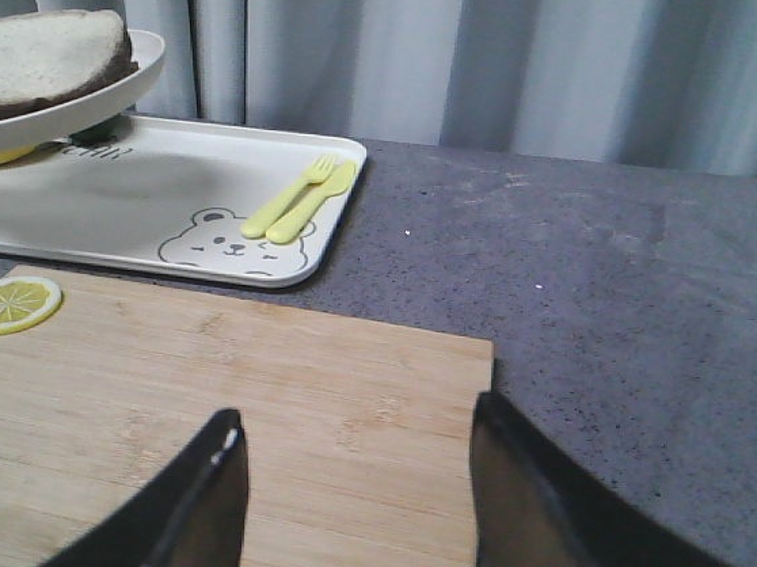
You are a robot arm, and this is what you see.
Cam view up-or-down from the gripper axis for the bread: up
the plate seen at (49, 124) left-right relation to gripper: left
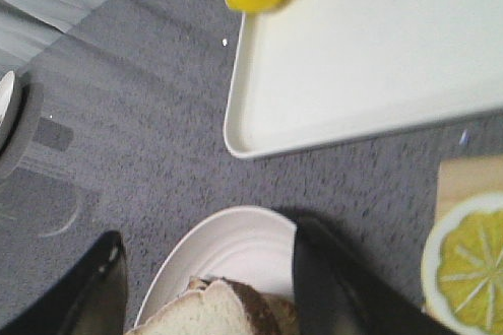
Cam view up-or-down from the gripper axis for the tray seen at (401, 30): up
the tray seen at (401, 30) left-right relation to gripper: right
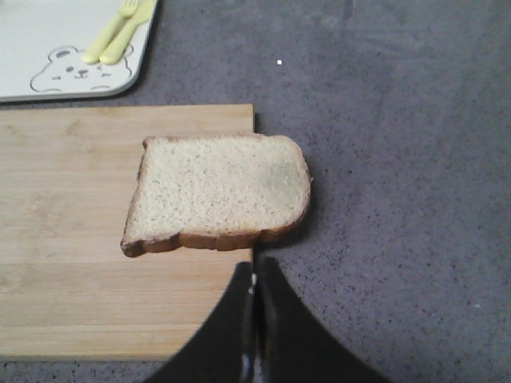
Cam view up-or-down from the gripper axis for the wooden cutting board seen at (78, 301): down
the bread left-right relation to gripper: left
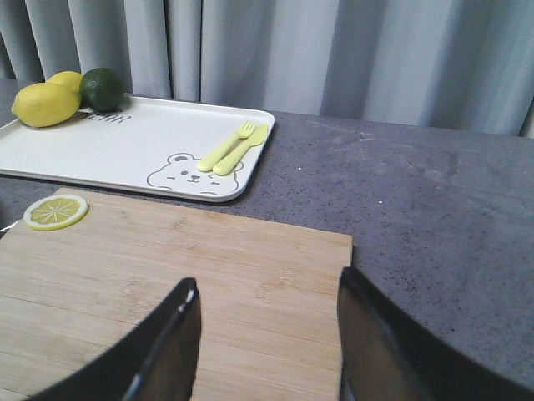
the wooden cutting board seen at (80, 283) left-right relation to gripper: left
